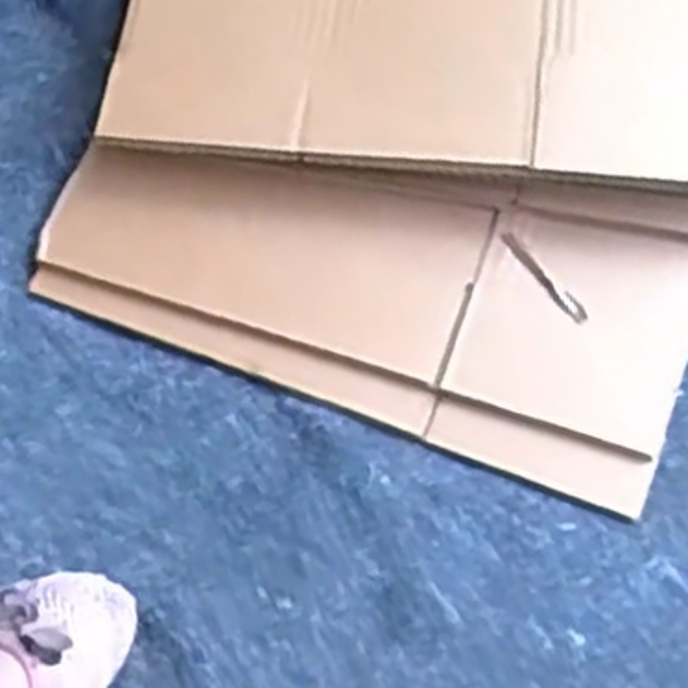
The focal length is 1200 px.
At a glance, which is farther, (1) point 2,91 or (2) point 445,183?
(1) point 2,91

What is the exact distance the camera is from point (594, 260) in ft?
2.336

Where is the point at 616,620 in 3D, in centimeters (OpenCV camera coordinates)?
(14.3, 14.5, 64.6)

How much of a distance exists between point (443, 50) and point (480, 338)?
0.178 m

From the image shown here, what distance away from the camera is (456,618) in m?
0.647

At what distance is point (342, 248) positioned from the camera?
726 mm

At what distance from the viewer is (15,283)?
73.7 cm

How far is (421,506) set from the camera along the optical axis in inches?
26.47

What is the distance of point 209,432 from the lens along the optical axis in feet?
2.308

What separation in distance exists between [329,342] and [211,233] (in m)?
0.102

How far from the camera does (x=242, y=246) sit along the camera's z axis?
731 millimetres

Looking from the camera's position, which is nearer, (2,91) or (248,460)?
(248,460)

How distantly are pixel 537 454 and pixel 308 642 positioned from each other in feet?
0.535

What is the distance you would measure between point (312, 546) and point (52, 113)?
345 millimetres

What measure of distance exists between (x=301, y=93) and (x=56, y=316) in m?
0.203

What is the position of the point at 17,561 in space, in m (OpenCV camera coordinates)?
(-0.182, 0.121, 0.670)

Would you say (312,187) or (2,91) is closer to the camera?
(312,187)

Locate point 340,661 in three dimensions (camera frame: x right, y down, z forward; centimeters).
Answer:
(-0.2, 16.6, 64.0)

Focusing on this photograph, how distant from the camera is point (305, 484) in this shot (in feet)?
2.244

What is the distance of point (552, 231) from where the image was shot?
2.357 feet

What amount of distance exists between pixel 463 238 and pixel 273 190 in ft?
0.389
